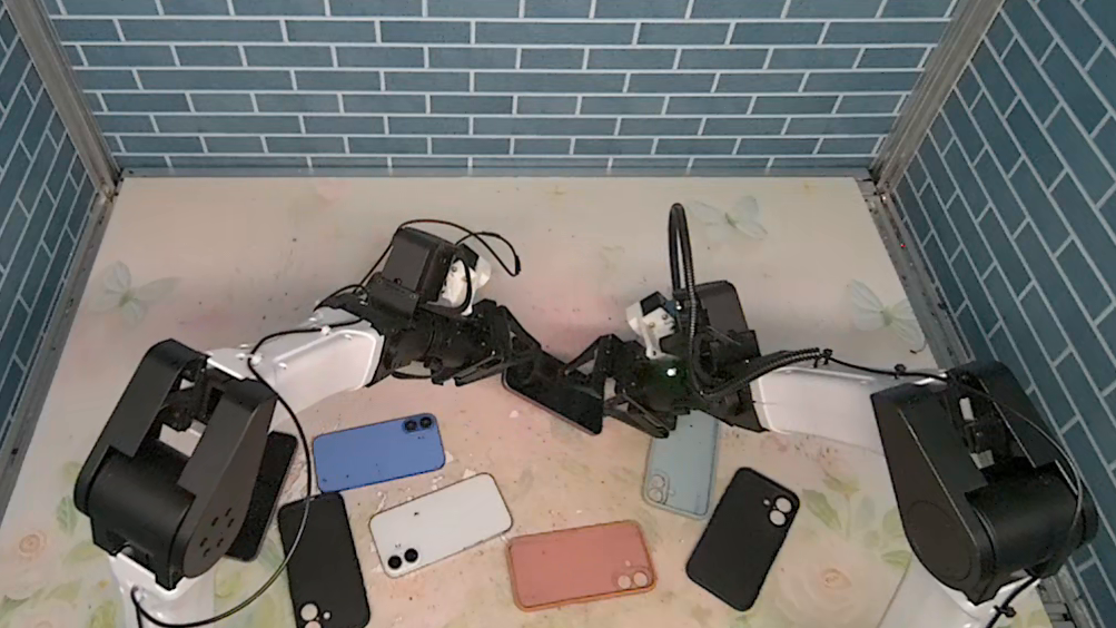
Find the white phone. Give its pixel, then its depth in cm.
(458, 514), 90.2 cm
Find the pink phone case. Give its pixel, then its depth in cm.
(570, 565), 87.1 cm
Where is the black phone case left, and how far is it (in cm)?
(325, 572), 85.9 cm
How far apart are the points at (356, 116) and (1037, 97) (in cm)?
85.7
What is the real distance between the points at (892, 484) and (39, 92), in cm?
108.8
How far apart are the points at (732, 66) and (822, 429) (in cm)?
62.3
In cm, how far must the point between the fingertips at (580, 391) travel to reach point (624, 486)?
11.6
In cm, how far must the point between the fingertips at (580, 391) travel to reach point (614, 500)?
12.7
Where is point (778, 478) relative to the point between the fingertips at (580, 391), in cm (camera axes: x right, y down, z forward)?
22.2, 9.4, -2.7
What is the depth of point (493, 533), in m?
0.890
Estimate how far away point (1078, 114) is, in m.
0.891
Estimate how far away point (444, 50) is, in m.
1.101
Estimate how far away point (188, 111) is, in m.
1.191
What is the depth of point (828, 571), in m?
0.870
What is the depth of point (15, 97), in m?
1.038
